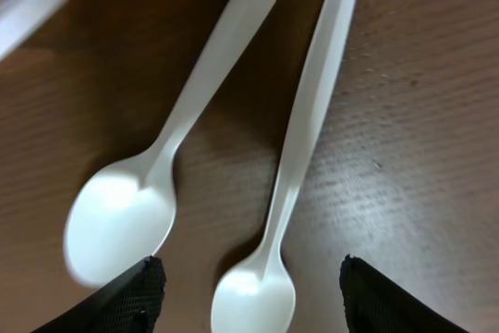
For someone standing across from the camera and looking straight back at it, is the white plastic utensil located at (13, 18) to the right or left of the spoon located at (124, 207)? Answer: right
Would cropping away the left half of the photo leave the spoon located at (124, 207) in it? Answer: no
